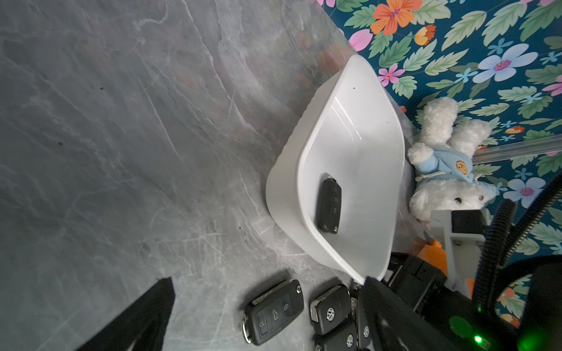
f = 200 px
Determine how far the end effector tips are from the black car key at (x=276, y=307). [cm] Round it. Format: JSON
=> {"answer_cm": 11}
